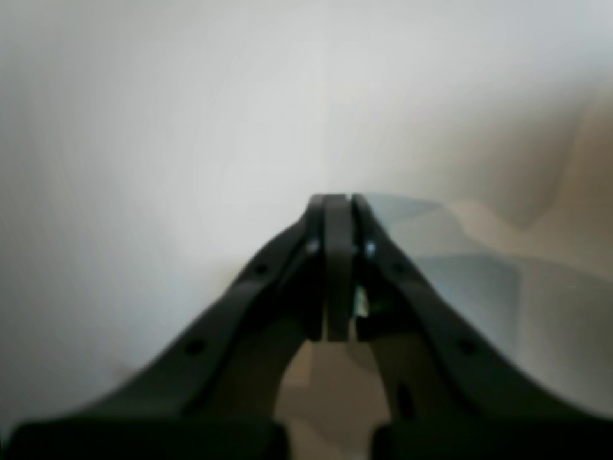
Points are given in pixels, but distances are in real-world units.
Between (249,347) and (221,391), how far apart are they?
0.012 meters

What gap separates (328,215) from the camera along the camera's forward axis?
10.3cm

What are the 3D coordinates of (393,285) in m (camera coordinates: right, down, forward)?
(0.020, 0.013, 0.078)

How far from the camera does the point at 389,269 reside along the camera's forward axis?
8.4 cm

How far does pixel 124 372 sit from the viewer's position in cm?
18.9

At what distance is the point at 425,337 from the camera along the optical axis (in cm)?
6.4

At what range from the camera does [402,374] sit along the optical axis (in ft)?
0.254

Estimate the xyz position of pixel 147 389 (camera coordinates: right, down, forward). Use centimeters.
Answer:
(-2.4, 2.5, 5.6)

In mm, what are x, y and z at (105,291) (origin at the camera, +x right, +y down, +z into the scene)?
(-97, 30, 176)

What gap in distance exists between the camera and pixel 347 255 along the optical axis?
9.4cm

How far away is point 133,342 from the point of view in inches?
7.06

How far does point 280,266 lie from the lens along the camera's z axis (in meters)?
0.087

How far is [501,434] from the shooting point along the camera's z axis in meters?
0.038
